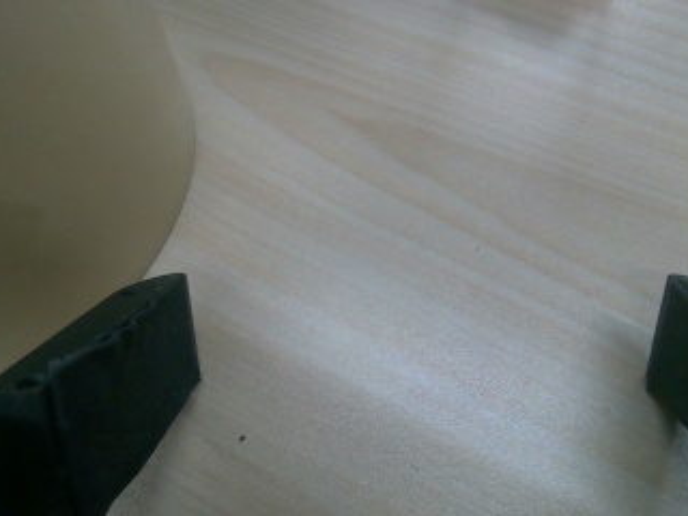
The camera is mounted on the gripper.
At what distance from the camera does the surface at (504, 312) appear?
107mm
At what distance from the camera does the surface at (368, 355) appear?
108mm
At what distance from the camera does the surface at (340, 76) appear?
143mm
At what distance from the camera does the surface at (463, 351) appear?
104mm
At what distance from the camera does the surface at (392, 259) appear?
117mm
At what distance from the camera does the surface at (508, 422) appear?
97mm
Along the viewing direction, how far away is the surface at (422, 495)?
95mm
